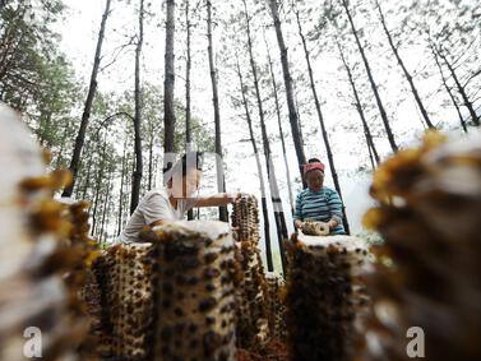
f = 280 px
between the woman in white shirt at x=172, y=199 and the spot at pixel x=479, y=260 which is further from camera
A. the spot at pixel x=479, y=260
B. the woman in white shirt at x=172, y=199
B
between the spot at pixel x=329, y=331 and the person in striped shirt at x=319, y=200 which is further from camera
A. the spot at pixel x=329, y=331
B. the person in striped shirt at x=319, y=200
B
between the spot at pixel x=128, y=291 and the spot at pixel x=355, y=251 which is further from camera
A. the spot at pixel x=128, y=291
B. the spot at pixel x=355, y=251
A
How much distance lies between the person in striped shirt at x=319, y=200 and the woman in white shirt at x=172, y=199, point to point?
A. 49 inches
B. 24 inches
A
